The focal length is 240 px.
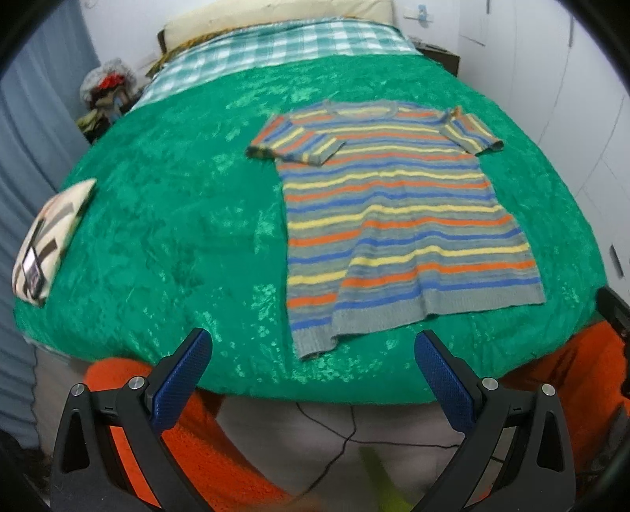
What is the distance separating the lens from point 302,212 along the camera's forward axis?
0.339 m

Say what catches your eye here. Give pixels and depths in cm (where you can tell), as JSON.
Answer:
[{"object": "patterned cushion", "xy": [43, 232]}, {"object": "green bedspread", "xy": [177, 221], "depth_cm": 36.7}, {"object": "cable", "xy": [346, 440]}, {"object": "striped knit T-shirt", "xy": [394, 213], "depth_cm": 32.1}]

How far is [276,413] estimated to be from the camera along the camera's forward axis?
83.3cm

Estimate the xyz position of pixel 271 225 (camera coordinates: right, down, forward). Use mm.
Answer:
(-55, -49, 337)

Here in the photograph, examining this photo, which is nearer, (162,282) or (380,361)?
(380,361)

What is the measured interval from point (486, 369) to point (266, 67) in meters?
1.265

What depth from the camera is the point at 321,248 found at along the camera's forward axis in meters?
0.306

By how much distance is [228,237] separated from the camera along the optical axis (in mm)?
334

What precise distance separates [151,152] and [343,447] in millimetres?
1198

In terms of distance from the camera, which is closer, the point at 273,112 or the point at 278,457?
the point at 273,112

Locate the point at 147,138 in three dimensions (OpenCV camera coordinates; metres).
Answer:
(-0.544, -0.405, 0.599)

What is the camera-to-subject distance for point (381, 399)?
0.694 feet

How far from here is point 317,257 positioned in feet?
0.984

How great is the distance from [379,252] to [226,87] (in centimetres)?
90.2

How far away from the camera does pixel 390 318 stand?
250mm

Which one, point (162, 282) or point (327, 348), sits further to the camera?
point (162, 282)

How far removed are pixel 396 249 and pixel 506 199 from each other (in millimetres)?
255

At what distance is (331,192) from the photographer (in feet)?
1.156
